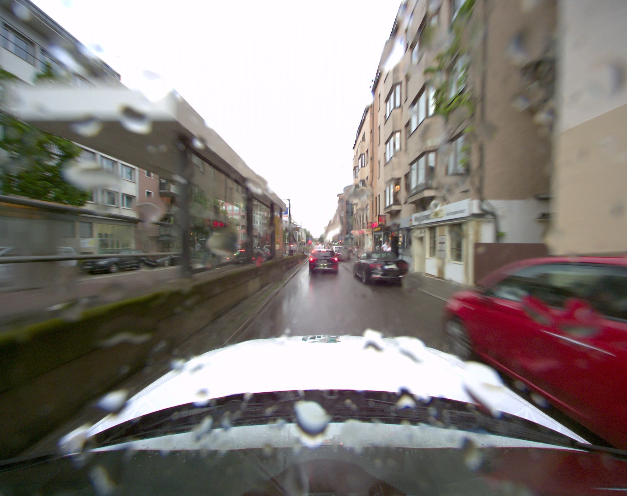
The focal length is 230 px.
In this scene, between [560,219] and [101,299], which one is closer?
[101,299]

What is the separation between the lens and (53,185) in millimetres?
14862

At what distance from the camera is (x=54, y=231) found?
2.00m

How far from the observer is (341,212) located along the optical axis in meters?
76.1

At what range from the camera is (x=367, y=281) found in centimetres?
984

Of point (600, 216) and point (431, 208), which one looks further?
point (431, 208)

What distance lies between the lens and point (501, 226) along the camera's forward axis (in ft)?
28.3

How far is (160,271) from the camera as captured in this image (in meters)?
5.42

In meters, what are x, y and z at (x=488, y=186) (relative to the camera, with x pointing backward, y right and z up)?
(-8.58, 6.25, 2.16)

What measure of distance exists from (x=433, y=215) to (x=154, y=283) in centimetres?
1131

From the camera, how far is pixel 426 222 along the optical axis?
1216 centimetres

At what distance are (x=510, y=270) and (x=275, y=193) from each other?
9261 mm

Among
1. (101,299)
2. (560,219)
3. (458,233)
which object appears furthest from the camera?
(458,233)

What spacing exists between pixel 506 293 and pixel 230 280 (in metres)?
4.77

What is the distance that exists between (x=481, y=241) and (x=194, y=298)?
9.43 m

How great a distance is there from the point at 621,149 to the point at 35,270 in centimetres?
848

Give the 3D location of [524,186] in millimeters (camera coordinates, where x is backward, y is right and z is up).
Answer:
(-8584, 7555, 2157)

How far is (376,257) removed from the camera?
965 cm

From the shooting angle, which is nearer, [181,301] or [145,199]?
[181,301]

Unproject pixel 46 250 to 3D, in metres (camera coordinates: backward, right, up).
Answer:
(-1.93, -2.24, -0.03)

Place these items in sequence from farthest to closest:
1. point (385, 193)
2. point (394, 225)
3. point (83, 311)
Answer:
point (385, 193) → point (394, 225) → point (83, 311)

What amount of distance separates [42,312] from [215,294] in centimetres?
252

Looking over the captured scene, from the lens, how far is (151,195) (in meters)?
28.9
